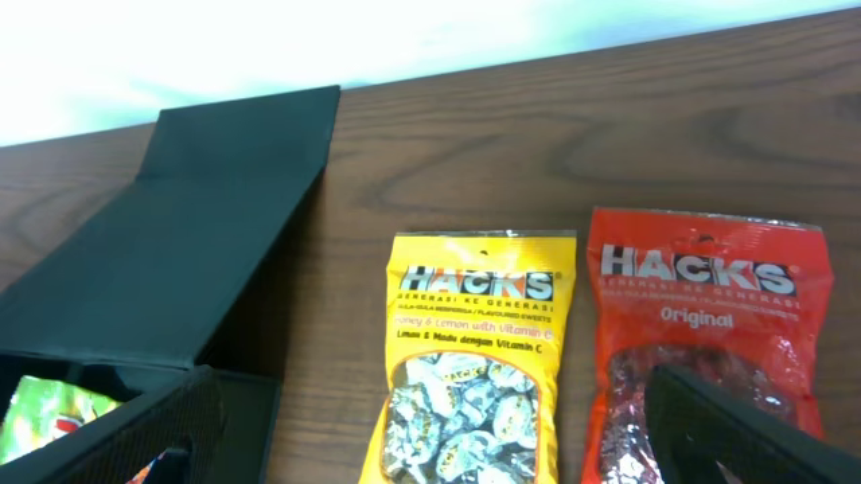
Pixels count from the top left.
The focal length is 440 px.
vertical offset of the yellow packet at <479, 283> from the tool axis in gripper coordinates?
0.057 meters down.

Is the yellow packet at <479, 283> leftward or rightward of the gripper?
Right.

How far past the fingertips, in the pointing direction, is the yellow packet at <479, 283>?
0.150 meters.

